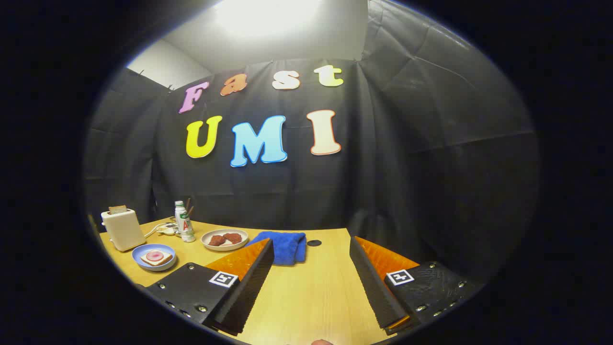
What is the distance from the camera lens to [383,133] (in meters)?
0.713

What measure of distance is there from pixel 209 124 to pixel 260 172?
1.852 feet

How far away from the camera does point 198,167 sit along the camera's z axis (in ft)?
2.612

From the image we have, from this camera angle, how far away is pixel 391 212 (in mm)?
663

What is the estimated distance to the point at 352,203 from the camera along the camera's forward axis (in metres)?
0.809

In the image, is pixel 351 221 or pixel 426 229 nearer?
pixel 426 229

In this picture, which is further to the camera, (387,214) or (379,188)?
(379,188)

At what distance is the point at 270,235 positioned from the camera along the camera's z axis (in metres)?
0.471

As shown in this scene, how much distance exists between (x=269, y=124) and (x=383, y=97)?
68.2 centimetres

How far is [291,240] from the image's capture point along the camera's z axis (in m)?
0.434

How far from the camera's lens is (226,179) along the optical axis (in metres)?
0.803

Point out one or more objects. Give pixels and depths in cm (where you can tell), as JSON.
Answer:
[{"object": "table", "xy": [312, 297]}, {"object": "blue plate", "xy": [154, 258]}, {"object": "cream toaster", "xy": [122, 229]}, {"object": "pale plate", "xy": [225, 240], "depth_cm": 51.9}, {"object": "white bottle", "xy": [183, 227]}, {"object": "folded blue cloth", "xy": [282, 246], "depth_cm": 40.2}]

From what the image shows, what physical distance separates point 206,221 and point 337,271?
861 millimetres

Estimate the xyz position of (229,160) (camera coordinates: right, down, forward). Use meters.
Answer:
(-0.482, -0.102, 0.814)

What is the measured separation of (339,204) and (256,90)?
3.170 ft

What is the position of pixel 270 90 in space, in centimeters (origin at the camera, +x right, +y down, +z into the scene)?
(-25.9, -62.7, 82.2)

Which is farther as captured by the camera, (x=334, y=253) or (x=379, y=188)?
(x=379, y=188)

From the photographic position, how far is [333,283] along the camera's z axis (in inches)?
11.01
